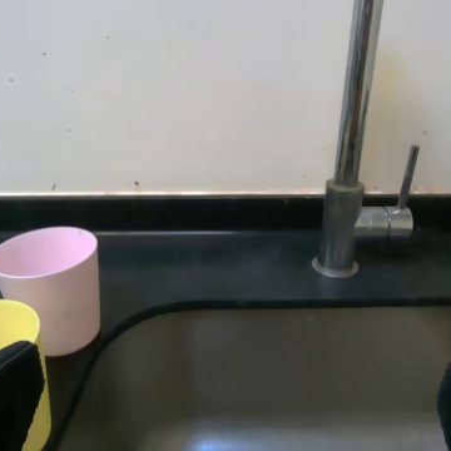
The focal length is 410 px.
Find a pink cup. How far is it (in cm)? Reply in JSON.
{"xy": [43, 263], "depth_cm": 32.8}
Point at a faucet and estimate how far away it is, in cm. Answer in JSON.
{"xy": [351, 221], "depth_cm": 40.2}
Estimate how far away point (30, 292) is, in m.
0.281
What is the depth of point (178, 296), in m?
0.398
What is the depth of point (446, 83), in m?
0.463
